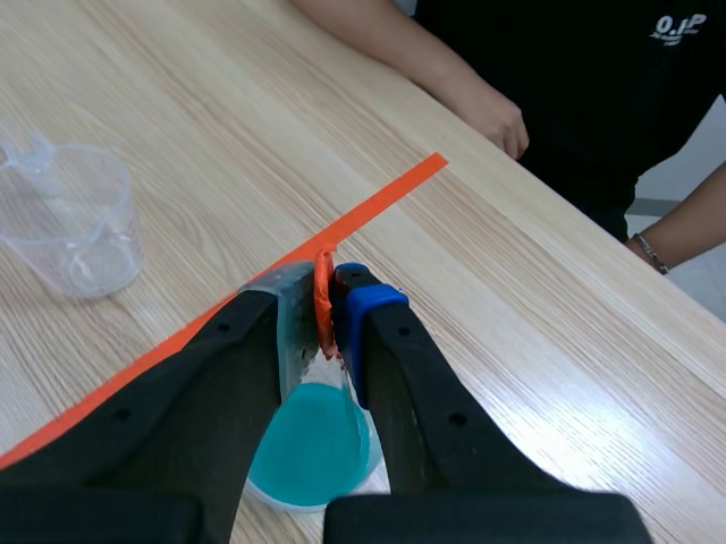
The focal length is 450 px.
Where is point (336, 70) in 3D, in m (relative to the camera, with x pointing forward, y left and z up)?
(0.524, 0.040, 0.236)

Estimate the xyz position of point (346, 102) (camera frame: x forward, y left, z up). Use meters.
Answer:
(0.500, 0.027, 0.189)

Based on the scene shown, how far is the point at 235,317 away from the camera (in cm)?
9.1

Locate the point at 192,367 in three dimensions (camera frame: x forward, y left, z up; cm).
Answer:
(7.4, 3.0, -1.6)

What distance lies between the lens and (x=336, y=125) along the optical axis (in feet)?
1.579

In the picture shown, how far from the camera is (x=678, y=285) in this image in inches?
57.00

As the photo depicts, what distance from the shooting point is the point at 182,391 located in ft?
0.225

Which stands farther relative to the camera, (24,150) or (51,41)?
(51,41)

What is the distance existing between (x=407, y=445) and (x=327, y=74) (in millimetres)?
519

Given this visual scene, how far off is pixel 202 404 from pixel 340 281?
4.9 cm

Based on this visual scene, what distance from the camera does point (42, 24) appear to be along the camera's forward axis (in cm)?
49.5

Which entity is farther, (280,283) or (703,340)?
(703,340)

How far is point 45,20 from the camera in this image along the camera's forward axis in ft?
1.637

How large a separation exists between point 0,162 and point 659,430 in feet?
2.064

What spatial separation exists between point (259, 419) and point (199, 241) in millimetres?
325

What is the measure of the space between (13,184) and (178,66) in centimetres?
24.3

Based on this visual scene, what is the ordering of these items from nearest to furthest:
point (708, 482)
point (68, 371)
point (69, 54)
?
point (68, 371) → point (708, 482) → point (69, 54)

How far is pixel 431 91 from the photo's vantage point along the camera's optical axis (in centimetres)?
53.1

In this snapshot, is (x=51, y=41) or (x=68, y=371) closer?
(x=68, y=371)

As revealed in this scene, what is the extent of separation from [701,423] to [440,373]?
0.420 m

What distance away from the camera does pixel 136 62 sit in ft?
1.599

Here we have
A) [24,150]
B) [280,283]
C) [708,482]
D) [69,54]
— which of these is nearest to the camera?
[280,283]

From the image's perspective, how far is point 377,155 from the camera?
46.7cm
